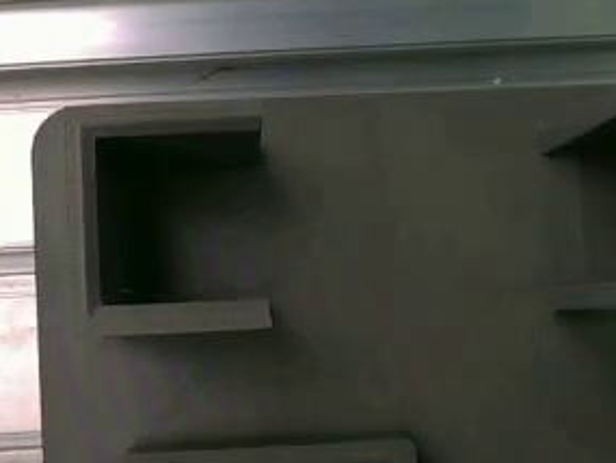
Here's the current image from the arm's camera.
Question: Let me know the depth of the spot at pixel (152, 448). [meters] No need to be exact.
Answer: 0.18 meters.

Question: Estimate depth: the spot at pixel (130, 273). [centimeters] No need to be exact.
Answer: The camera is 17 centimeters from the spot at pixel (130, 273).

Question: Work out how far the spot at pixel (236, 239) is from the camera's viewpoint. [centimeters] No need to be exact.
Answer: Depth: 18 centimeters.

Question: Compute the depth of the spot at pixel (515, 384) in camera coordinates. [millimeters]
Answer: I'd say 183 millimeters.

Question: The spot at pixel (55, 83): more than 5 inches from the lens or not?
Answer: yes

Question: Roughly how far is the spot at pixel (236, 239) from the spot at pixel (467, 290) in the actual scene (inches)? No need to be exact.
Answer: 2 inches

